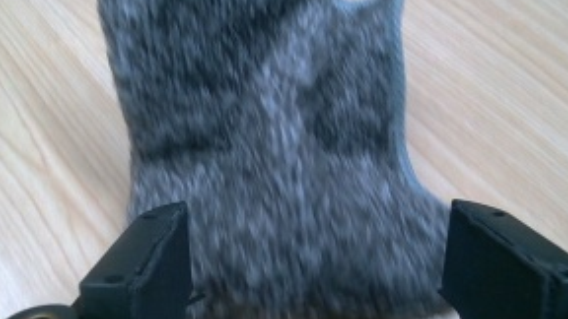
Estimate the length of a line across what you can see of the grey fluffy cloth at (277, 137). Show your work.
True size ~ 9.6 cm
Edges: (132, 158), (403, 119)
Size in pixels = sqrt((403 - 132)**2 + (158 - 119)**2) = 274 px
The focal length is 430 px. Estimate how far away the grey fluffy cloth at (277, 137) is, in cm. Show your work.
Distance from the camera = focal length * true size / size in pixels = 430 * 9.6 / 274 = 15.1 cm
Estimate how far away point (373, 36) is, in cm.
15.1
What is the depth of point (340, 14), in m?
0.15
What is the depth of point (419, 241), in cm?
12.5
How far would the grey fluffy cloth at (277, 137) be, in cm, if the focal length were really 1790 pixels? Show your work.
Distance from the camera = focal length * true size / size in pixels = 1790 * 9.6 / 274 = 62.7 cm
